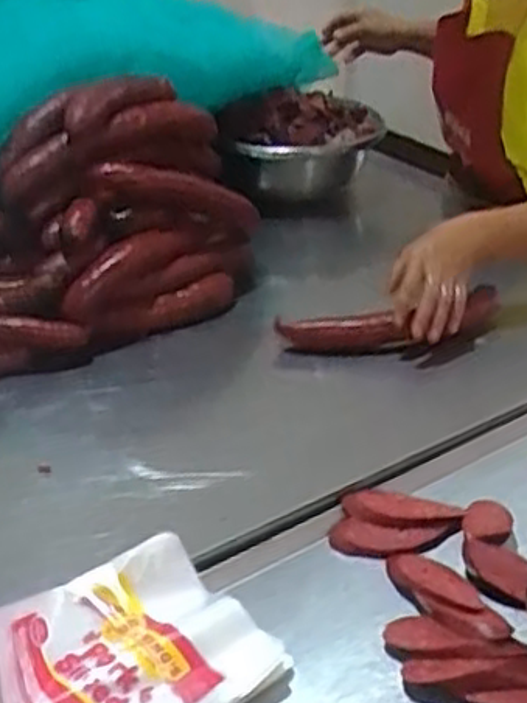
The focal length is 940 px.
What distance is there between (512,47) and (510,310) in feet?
1.24

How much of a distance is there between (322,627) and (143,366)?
1.453ft

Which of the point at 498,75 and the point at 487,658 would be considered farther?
the point at 498,75

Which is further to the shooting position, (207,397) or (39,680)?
(207,397)

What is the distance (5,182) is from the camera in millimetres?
1121

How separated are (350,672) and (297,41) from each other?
1113 millimetres

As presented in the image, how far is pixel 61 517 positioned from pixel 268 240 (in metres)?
0.68

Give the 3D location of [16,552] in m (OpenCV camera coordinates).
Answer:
(-0.204, 0.166, 0.777)

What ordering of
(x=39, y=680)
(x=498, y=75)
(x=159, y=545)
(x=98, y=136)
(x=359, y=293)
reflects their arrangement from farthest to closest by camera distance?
(x=359, y=293) > (x=498, y=75) > (x=98, y=136) > (x=159, y=545) > (x=39, y=680)

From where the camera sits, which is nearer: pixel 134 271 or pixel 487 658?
pixel 487 658

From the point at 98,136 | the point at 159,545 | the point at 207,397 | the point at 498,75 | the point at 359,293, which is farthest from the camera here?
the point at 359,293

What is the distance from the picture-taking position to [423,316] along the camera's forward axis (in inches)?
41.39

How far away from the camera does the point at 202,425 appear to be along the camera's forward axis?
0.97 metres

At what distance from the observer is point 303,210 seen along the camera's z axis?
143.5 cm

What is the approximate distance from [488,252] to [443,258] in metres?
0.07

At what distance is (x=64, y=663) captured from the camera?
2.105ft

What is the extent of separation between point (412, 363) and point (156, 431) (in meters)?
0.30

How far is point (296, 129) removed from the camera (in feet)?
4.62

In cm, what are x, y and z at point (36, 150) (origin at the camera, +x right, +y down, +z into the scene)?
(-25.6, -22.5, 110.7)

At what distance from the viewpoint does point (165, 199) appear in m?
1.13

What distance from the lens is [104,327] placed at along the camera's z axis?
1101 millimetres

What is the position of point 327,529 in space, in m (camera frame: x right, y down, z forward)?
(0.055, 0.155, 0.811)

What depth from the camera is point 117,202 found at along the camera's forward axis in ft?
3.62
